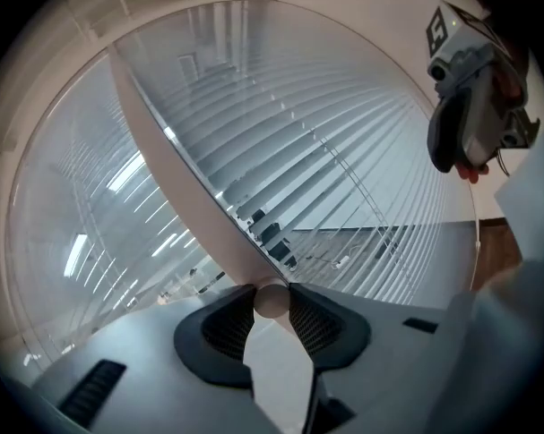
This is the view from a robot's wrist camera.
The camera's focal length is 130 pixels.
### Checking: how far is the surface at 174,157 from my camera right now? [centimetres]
10.8

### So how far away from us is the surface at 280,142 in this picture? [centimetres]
15.3

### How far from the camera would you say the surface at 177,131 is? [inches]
5.0

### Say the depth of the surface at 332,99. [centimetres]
17.3

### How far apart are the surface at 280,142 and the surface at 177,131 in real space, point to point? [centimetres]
12.7

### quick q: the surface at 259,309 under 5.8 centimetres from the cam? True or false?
false

